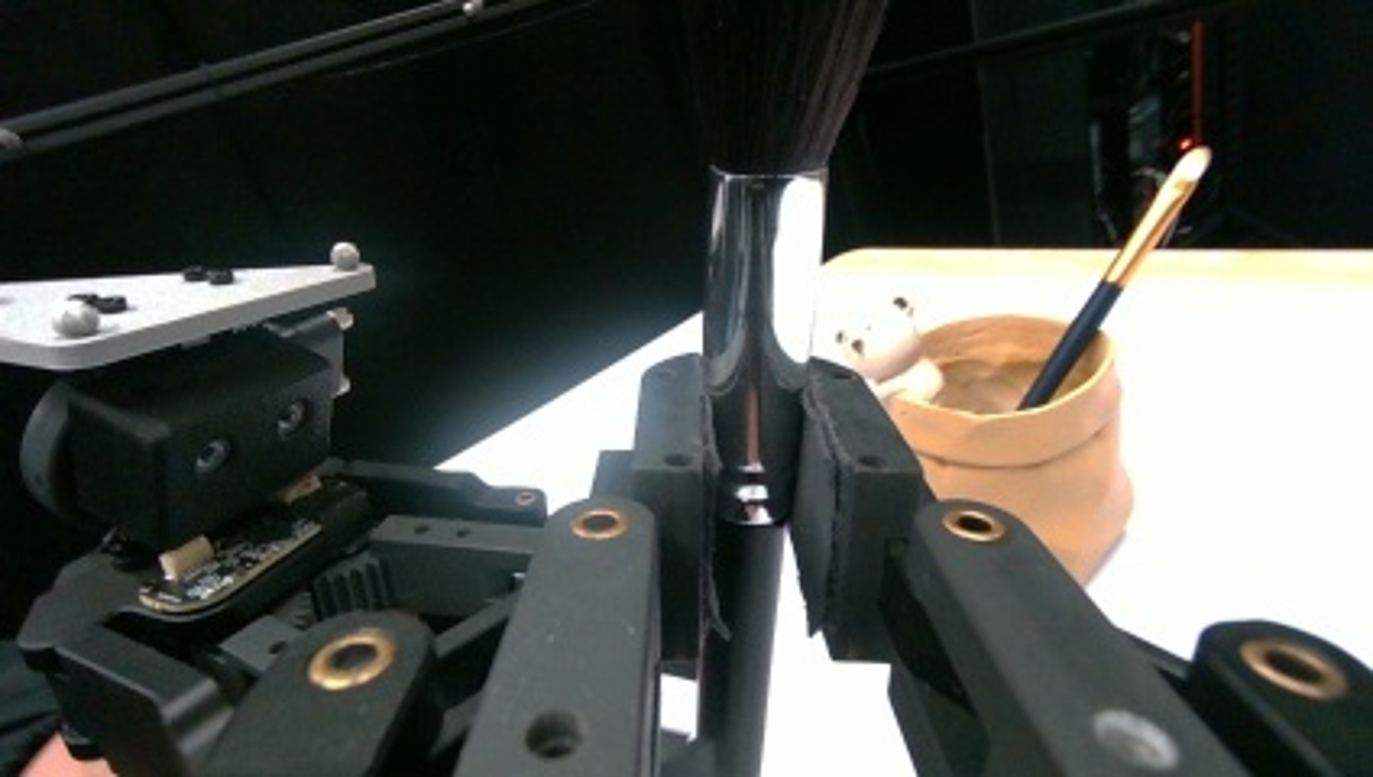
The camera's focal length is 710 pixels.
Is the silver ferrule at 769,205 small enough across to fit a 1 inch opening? Yes.
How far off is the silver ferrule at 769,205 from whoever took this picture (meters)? Estimated at 0.080 meters.
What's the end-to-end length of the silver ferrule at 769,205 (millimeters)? Looks like 42 millimeters.
